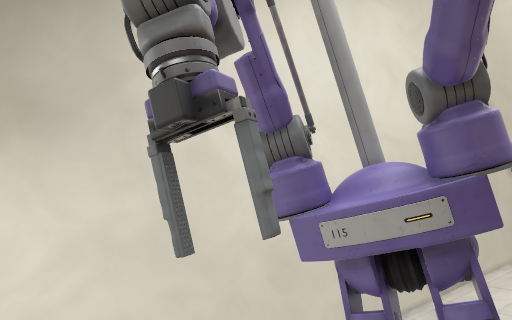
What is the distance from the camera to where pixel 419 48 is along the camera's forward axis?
8.605 ft

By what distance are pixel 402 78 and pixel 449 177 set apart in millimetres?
2090

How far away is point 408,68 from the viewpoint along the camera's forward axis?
255.1 cm

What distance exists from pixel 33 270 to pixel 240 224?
3.323ft

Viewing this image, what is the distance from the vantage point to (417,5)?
2.700 meters

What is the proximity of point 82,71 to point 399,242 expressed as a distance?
1.793 meters

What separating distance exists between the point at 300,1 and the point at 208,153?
125.1 cm

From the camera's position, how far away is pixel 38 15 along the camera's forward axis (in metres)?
1.814

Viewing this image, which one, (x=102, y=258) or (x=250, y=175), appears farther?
(x=102, y=258)

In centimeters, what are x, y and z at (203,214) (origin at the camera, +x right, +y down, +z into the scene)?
(-28.6, 29.7, 189.2)

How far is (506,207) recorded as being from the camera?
2.602 metres

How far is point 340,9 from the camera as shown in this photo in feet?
8.049

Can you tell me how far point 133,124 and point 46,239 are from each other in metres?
0.694

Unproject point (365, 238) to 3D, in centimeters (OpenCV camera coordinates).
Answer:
(20.5, 14.7, 64.9)

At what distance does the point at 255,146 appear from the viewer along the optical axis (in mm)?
287

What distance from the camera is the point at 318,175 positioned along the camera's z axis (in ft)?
2.522

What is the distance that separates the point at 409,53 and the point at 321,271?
5.648ft

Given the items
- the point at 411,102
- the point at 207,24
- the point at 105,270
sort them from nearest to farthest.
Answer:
the point at 207,24 → the point at 411,102 → the point at 105,270

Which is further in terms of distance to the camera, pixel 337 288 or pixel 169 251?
pixel 337 288

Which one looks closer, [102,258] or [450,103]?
[450,103]

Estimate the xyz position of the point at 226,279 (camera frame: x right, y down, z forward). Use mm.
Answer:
(-159, 643, 1866)

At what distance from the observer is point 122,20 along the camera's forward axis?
6.395 feet

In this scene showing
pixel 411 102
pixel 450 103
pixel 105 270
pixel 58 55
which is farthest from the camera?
pixel 58 55
